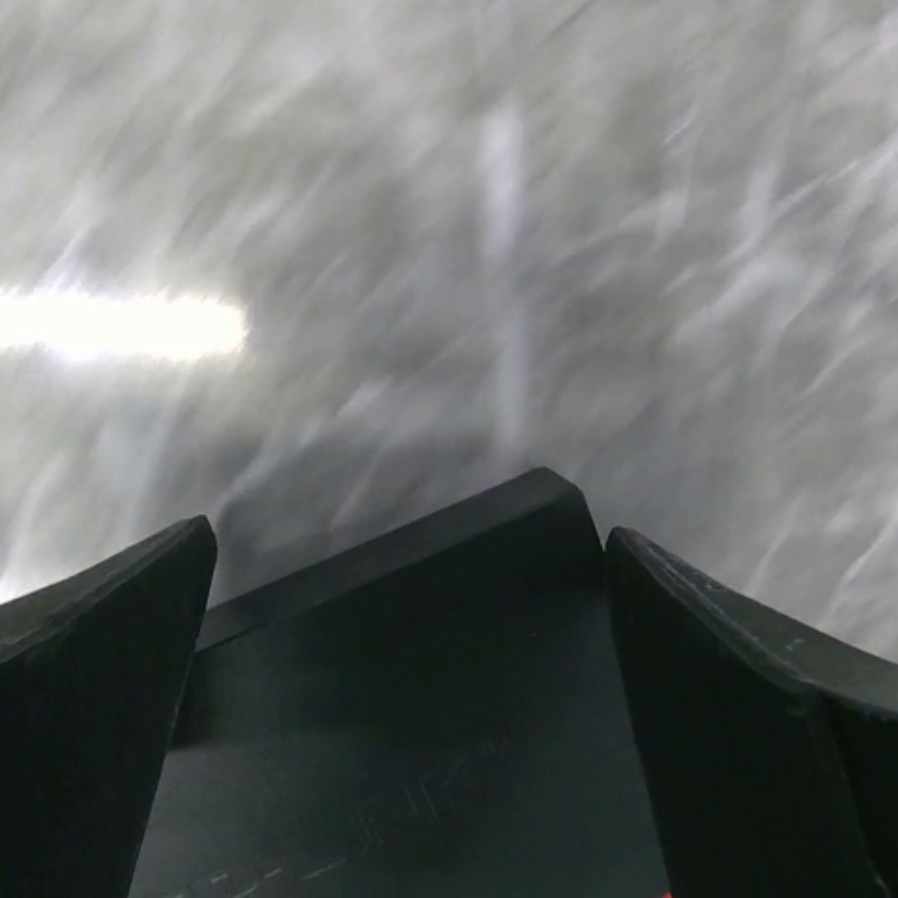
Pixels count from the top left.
the box at 401,711 distance (gripper tips):
1.4in
